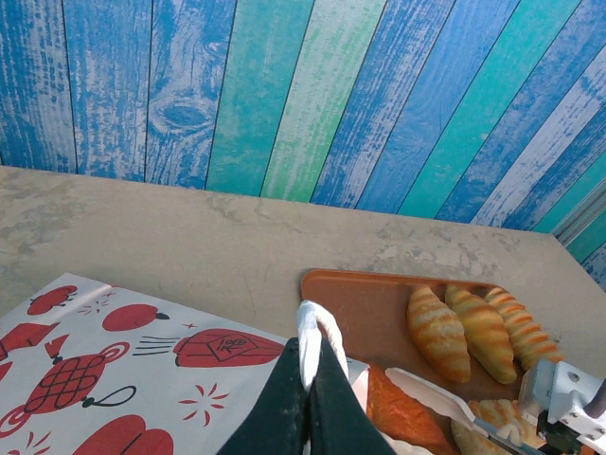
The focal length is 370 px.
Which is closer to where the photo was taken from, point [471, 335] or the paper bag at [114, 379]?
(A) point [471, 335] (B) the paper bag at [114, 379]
B
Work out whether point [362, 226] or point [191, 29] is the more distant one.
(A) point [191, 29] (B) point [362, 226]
B
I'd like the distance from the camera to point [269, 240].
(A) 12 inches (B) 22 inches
B
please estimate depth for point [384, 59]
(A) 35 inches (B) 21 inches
B
